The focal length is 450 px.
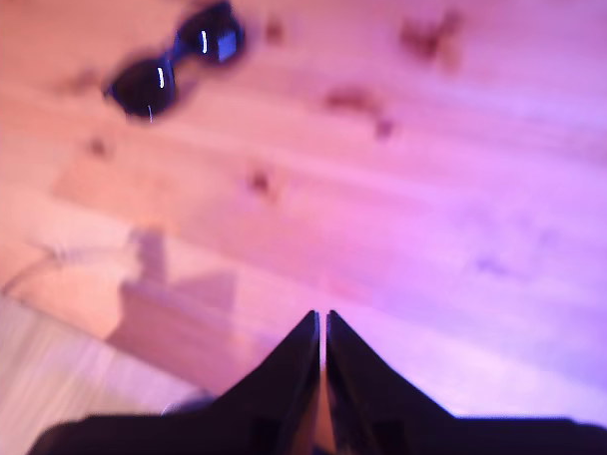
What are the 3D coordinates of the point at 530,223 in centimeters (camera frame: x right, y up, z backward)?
(14.4, 0.3, -28.5)

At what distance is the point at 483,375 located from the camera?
25.7 cm

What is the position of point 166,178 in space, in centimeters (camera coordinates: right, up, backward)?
(-11.1, 4.0, -36.9)

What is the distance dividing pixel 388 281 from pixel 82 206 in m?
0.257

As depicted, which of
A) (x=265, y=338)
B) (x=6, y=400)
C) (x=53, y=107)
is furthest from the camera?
(x=53, y=107)

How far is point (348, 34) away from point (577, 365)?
298 millimetres

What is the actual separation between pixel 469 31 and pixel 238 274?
26.0cm

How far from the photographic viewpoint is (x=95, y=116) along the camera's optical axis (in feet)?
1.362

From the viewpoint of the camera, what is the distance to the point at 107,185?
1.248 feet

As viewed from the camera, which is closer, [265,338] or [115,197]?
[265,338]

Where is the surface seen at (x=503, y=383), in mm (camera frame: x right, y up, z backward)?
(113, -88, -253)

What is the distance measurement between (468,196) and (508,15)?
0.161 meters

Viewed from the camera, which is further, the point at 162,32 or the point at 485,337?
the point at 162,32

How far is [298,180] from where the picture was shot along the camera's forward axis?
1.111 feet

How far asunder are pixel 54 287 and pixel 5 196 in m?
0.113

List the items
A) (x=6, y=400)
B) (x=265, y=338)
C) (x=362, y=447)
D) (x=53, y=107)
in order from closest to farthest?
(x=362, y=447) < (x=265, y=338) < (x=6, y=400) < (x=53, y=107)

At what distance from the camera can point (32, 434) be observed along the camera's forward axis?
0.312 meters

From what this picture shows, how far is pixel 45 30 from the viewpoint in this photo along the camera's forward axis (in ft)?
1.585

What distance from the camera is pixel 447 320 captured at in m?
0.274

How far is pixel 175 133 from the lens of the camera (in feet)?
1.264

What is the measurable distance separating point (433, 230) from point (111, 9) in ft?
1.314

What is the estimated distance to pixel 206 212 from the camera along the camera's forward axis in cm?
34.7
